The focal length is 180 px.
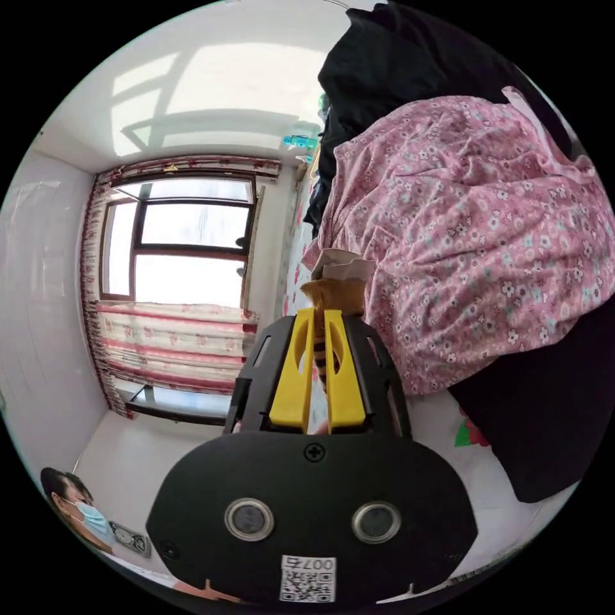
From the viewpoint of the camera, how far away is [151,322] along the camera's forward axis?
1862mm

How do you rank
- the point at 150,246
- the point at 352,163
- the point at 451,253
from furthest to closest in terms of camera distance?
the point at 150,246, the point at 352,163, the point at 451,253

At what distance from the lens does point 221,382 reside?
2280 mm

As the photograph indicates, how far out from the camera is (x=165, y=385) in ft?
6.77

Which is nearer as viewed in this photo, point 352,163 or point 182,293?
point 352,163

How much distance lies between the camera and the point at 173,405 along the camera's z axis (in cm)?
200.6

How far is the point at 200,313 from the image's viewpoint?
2.02m

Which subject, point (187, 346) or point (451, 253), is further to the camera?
point (187, 346)

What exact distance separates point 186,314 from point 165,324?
352mm

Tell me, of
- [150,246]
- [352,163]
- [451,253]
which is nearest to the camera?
[451,253]

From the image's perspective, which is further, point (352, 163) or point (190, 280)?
point (190, 280)

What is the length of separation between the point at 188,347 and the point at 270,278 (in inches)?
57.06

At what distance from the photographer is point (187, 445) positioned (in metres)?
1.95

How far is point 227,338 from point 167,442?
205.6 centimetres

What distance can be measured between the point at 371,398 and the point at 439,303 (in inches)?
8.76

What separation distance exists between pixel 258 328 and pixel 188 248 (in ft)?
4.82

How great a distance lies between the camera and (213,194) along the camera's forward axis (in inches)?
70.63

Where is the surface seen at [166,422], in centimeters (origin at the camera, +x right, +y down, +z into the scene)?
(-238.1, 187.3, 217.7)

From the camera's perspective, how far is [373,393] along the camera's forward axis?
0.07 metres

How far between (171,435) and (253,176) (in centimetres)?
372.3

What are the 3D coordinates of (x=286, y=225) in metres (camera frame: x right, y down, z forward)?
(-0.244, -1.097, 2.085)

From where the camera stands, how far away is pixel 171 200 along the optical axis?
69.36 inches

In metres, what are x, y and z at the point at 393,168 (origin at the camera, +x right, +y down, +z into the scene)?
(0.165, -0.273, 0.250)
